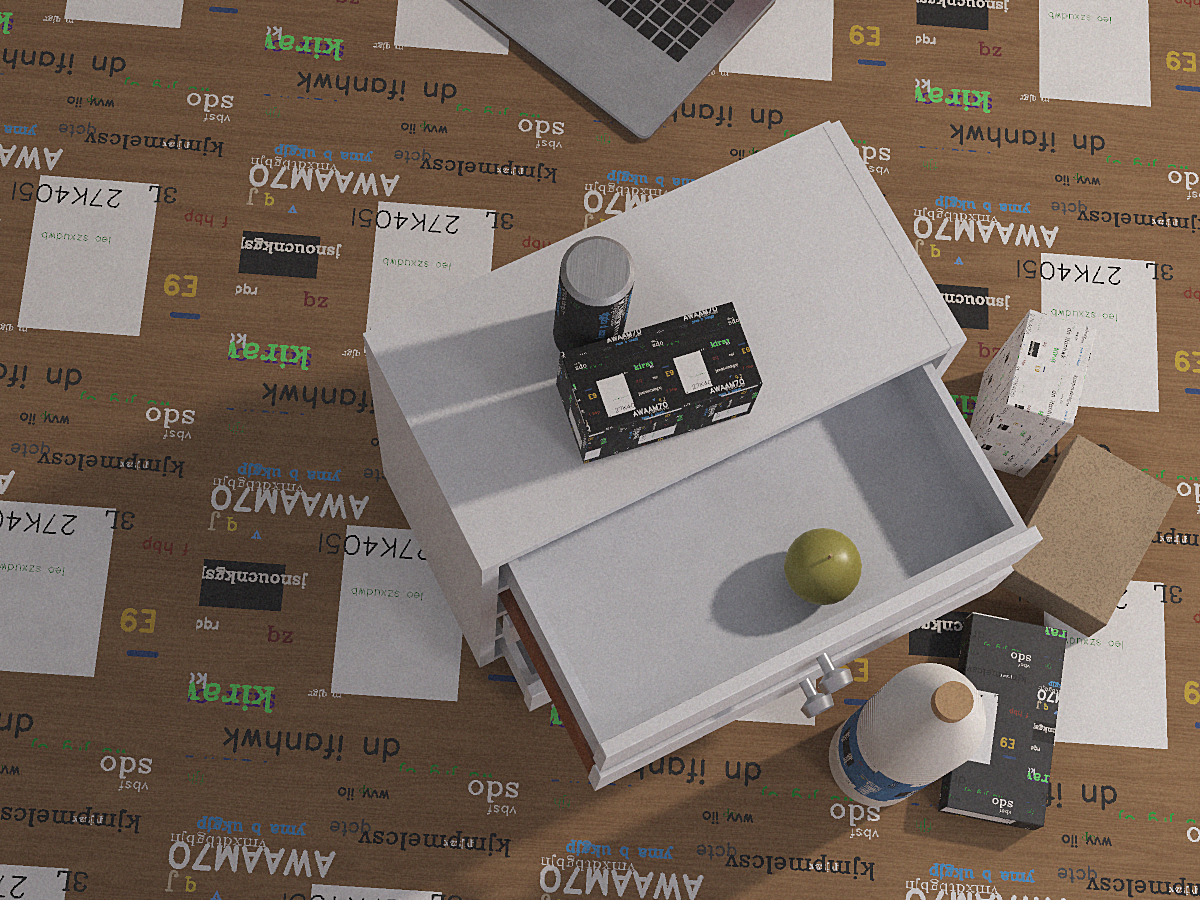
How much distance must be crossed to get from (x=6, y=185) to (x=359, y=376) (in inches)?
15.55

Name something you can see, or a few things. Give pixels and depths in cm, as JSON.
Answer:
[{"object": "box", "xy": [1031, 391], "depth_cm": 177.1}]

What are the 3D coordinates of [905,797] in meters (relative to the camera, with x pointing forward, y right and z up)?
(1.778, 0.270, -0.307)

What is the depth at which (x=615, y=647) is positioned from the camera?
155.6 cm

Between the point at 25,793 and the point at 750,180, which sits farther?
the point at 25,793

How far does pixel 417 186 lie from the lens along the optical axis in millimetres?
1975

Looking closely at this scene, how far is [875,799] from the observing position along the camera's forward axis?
1784mm

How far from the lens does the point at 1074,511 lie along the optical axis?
6.100ft

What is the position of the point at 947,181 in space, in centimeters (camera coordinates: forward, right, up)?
(201.2, 34.8, 26.9)

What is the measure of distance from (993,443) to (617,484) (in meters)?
0.506

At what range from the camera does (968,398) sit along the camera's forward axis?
6.384 ft

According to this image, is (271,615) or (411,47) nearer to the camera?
(271,615)

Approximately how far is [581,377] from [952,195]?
0.698 m

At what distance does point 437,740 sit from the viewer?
1.818 meters

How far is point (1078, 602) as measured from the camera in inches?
72.21

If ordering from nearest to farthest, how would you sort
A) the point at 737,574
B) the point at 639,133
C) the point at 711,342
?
the point at 711,342, the point at 737,574, the point at 639,133

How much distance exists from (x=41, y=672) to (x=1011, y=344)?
0.930m

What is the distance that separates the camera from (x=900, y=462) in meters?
1.614
